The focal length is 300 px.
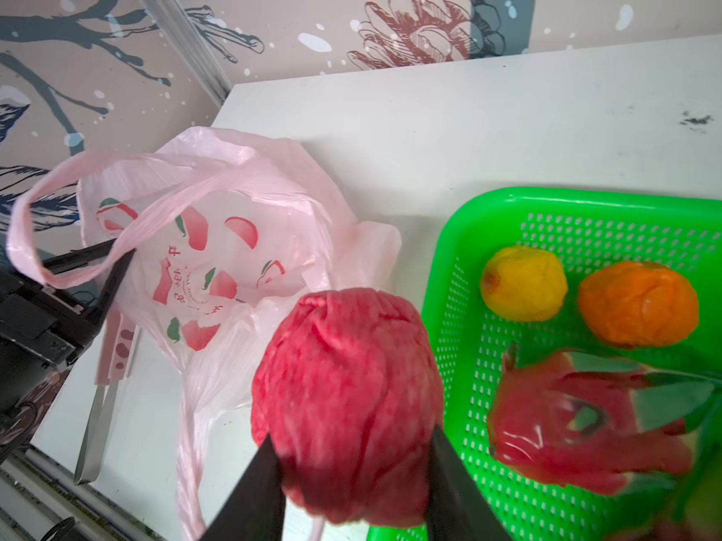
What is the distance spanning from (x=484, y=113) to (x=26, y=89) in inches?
26.50

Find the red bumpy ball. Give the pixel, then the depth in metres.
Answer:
[346, 374], 0.084 metres

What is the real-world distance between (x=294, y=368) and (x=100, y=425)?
481mm

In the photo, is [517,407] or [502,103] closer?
[517,407]

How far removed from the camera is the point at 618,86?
0.401m

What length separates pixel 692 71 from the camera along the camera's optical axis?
0.380 metres

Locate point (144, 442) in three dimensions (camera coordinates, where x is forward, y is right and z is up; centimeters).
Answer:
(38.4, -27.6, -20.4)

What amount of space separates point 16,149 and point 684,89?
902 millimetres

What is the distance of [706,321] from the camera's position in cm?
26.6

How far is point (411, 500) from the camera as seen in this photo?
0.080 meters

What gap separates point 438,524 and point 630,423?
187mm

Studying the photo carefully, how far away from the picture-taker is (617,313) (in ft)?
0.799

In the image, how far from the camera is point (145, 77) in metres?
0.572

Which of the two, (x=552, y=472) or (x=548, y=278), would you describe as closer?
(x=552, y=472)

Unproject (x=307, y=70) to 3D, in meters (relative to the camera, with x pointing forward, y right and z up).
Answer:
(0.618, -0.111, 0.387)

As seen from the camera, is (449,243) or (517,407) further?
(449,243)

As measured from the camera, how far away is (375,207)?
43.3 cm

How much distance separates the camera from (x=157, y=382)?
414mm
